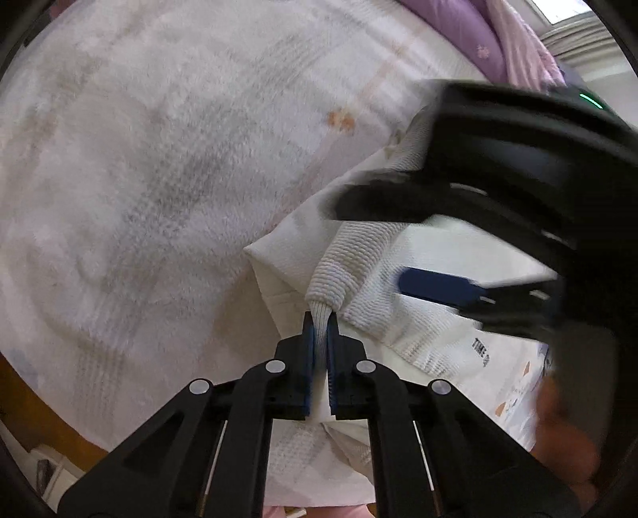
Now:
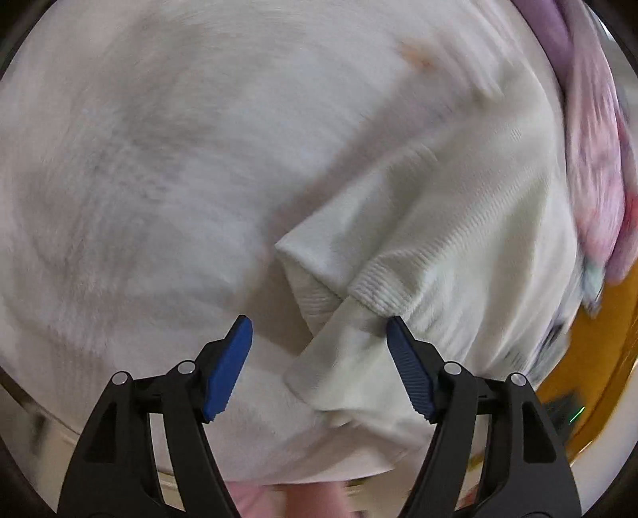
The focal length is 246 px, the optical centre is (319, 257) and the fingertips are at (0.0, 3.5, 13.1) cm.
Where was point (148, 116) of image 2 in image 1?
[163, 183]
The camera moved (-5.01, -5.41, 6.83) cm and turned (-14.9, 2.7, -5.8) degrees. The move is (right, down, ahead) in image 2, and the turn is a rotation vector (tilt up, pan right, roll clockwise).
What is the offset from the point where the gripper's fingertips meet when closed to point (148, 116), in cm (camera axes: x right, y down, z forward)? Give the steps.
Same point in image 1: (163, 183)
Lens distortion: too large to triangulate
Estimated depth ≈ 11.5 cm
Right of the camera ≈ -11.6 cm
Down from the camera ≈ -9.6 cm
Offset = (right, down, depth) − fingertips = (-11.6, -9.6, 11.5) − (0.0, 3.5, 13.1) = (-11.6, -13.1, -1.6) cm
Is that point where the fingertips would close? no
